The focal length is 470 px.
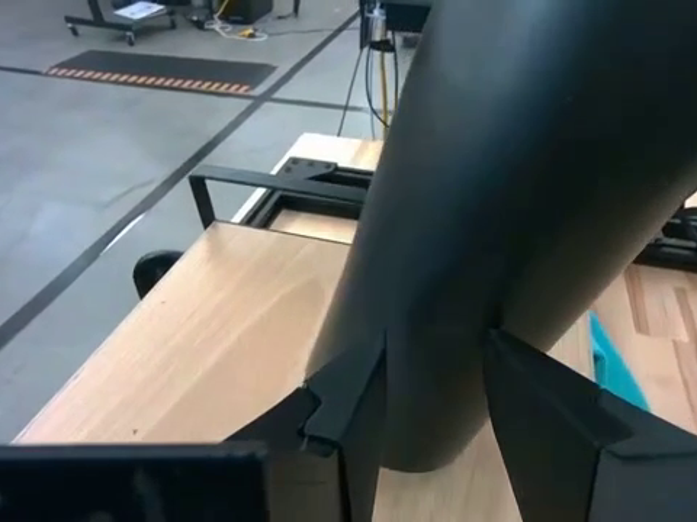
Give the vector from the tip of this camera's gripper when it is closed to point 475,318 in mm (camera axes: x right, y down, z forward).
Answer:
(9, -7, 0)

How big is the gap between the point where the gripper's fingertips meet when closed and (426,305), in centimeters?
1.0

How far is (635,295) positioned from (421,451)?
14.36 inches

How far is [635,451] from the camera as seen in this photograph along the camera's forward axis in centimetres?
5.2

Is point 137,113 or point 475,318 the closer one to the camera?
point 475,318

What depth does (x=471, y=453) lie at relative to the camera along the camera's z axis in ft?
0.513

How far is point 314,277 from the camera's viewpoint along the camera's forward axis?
22.9 cm

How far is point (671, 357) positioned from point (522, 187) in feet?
1.185

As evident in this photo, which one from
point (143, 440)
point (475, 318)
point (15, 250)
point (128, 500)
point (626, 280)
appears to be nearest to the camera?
point (128, 500)

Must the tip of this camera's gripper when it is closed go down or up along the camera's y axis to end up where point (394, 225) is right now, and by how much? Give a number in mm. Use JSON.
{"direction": "up", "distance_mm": 29}

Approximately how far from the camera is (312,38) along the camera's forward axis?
3.608 m

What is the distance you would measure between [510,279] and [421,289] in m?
0.021

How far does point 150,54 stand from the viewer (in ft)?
11.150

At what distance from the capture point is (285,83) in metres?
2.971

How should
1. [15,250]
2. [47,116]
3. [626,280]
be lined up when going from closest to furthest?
[626,280], [15,250], [47,116]

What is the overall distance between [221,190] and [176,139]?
1.725ft

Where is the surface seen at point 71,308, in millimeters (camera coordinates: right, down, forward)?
(-896, 154, 1613)

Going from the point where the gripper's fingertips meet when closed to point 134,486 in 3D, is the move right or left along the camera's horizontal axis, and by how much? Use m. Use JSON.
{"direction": "left", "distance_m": 0.037}

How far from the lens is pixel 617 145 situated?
0.264 ft

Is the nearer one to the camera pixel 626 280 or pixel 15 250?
pixel 626 280

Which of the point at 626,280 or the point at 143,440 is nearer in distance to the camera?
the point at 143,440

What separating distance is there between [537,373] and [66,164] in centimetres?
264.3

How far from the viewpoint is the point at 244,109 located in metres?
2.714

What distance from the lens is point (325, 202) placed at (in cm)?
51.3

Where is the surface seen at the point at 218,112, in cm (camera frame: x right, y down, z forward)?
(-71.3, -82.6, 268.9)

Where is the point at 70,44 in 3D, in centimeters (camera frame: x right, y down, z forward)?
(-199.7, -156.9, 359.0)

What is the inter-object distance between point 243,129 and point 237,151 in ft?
0.751
